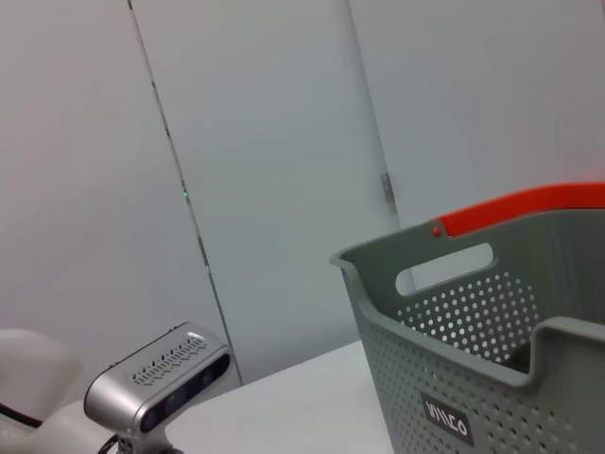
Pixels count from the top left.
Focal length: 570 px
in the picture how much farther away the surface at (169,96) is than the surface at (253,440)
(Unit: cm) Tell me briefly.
17.1 cm, approximately.
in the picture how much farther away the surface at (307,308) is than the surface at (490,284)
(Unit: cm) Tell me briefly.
30.8 cm, approximately.
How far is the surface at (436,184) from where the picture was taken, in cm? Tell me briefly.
77.5 cm, roughly.
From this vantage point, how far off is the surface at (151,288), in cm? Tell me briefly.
About 83.1 cm from the camera.
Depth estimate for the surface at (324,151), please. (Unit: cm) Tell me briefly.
Approximately 86.1 cm.
